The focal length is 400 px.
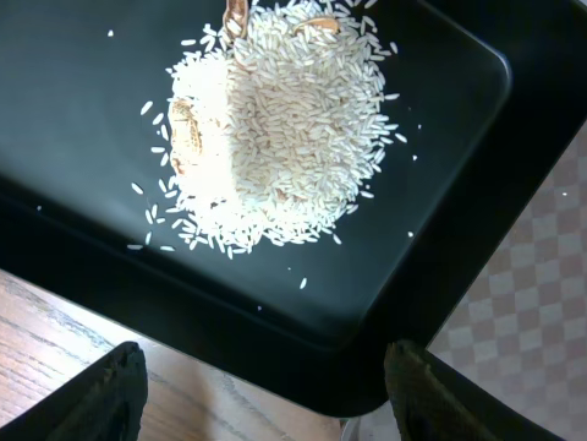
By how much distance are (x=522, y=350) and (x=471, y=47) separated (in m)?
0.162

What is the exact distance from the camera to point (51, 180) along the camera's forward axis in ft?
0.568

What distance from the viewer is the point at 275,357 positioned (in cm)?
18.7

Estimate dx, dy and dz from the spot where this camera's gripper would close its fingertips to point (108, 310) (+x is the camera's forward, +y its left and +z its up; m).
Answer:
(0.056, 0.065, -0.002)

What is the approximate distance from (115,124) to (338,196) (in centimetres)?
10.7

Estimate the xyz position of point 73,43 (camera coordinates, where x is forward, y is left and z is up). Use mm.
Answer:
(162, 94, 76)

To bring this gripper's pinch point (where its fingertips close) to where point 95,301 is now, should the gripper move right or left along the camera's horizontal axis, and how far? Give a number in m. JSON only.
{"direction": "left", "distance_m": 0.070}

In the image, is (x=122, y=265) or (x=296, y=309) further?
(x=296, y=309)

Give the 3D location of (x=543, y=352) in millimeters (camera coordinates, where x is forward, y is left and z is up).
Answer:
(228, -137, -72)

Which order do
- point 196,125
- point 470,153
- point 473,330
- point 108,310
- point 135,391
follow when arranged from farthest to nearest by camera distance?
1. point 473,330
2. point 470,153
3. point 196,125
4. point 108,310
5. point 135,391

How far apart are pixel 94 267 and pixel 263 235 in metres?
0.078

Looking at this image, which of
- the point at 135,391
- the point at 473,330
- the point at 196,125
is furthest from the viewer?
the point at 473,330

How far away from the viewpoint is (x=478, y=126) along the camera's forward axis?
0.193 m

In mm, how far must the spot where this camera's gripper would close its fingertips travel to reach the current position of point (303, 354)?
114

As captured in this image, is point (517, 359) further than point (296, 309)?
Yes

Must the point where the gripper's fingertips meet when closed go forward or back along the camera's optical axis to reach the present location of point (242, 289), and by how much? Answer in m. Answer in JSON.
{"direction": "forward", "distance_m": 0.103}

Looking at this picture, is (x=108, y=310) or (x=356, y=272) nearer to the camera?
(x=108, y=310)

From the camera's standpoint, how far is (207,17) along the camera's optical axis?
16.6cm

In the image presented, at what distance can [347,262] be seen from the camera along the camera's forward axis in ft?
0.660

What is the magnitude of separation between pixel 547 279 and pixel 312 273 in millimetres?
125

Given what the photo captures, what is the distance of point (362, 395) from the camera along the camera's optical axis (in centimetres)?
18.2

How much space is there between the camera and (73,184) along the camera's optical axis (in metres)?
0.175

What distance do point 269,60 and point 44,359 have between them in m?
0.186

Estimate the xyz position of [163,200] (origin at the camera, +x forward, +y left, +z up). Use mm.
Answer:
(181, 61, 9)

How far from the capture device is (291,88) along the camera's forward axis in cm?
17.4

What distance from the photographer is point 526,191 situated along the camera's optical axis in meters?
0.166

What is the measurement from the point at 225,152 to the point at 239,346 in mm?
88
